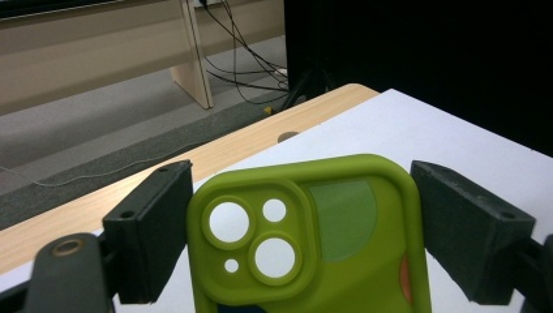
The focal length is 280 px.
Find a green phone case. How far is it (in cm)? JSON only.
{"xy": [305, 244], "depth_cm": 8.4}
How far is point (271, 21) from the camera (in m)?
1.701
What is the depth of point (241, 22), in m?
1.597
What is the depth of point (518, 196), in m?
0.358
